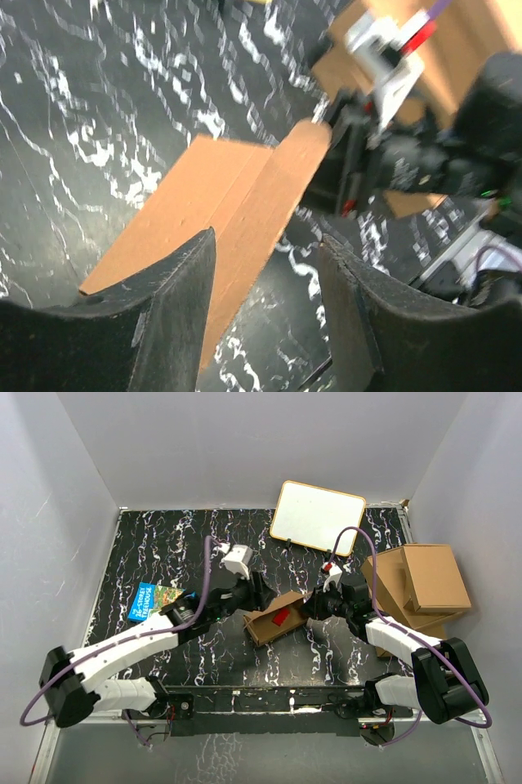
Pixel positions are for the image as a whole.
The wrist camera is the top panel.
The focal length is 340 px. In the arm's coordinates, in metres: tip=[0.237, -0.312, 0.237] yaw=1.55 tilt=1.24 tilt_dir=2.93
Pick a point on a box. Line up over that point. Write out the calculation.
Box: pixel (228, 203)
Where the gripper would land: (160, 276)
Gap right in the picture ≈ 0.024 m
Gap up in the picture ≈ 0.049 m
Picture right, in the arm's axes = (cos(yaw), sin(yaw)) = (cos(1.55), sin(1.55)) = (0.021, 1.000)
Picture up, in the arm's axes = (-sin(yaw), cos(yaw)) = (-1.000, 0.021)
Move = gap right * picture right + gap up * picture up = 0.024 * (0.021, 1.000) + 0.049 * (-1.000, 0.021) = (-0.048, 0.025) m
New position = tip + move = (0.237, -0.312) + (-0.048, 0.025) = (0.189, -0.287) m
Distance to move = sqrt((-0.048)^2 + 0.025^2) = 0.054 m
Lined up before the move (within 0.02 m)? 0.054 >= 0.02, so no
